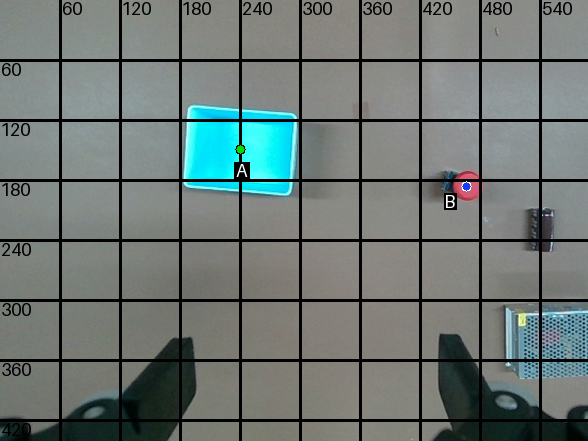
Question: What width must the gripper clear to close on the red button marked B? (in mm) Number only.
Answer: 36

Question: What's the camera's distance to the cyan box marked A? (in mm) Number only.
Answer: 609

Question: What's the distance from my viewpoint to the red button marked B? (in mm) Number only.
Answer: 533

